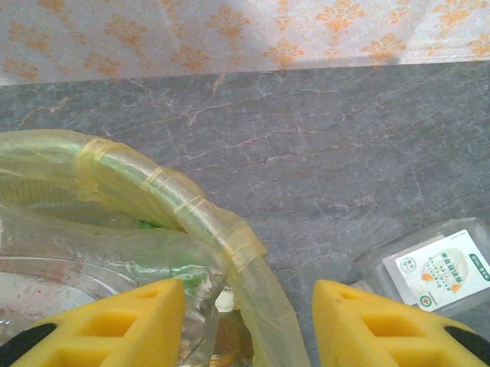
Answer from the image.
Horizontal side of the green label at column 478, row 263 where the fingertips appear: left
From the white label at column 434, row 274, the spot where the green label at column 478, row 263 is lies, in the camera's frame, 1.8 inches right, 0.5 inches up and 0.1 inches back.
